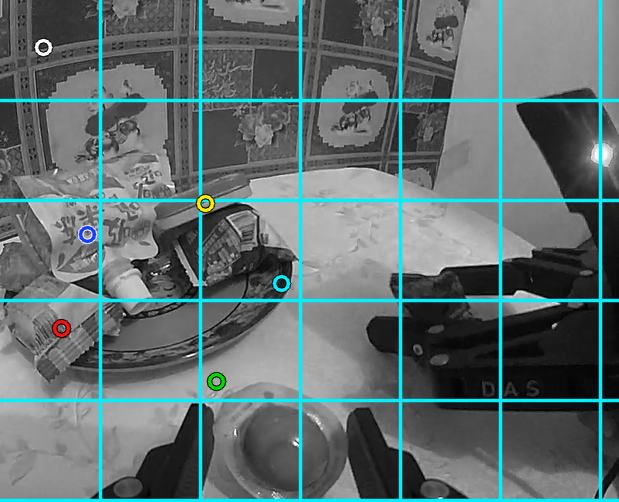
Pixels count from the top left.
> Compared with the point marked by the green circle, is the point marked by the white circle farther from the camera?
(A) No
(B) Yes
B
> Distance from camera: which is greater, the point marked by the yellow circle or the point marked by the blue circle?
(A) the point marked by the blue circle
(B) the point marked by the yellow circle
B
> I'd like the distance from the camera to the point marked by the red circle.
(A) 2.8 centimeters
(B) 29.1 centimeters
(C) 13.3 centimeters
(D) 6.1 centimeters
C
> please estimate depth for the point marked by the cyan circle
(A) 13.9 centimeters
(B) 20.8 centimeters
B
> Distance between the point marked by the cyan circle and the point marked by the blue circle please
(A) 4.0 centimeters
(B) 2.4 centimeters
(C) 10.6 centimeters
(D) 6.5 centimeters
C
